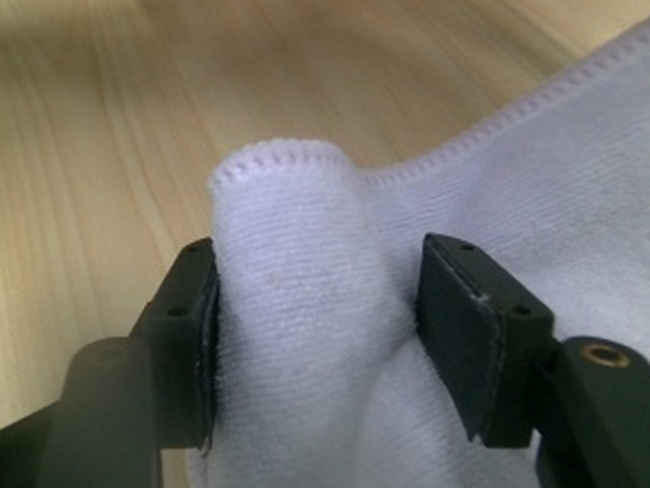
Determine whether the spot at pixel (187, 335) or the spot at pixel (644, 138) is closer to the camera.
The spot at pixel (187, 335) sits closer.

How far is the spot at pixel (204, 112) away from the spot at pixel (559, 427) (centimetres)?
I'd say 13.1 centimetres.

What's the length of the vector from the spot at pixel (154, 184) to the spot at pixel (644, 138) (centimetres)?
Around 12.4 centimetres.

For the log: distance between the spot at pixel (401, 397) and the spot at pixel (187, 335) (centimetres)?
Looks like 4.5 centimetres.

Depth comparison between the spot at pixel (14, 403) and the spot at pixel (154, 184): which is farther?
The spot at pixel (154, 184), I'd say.

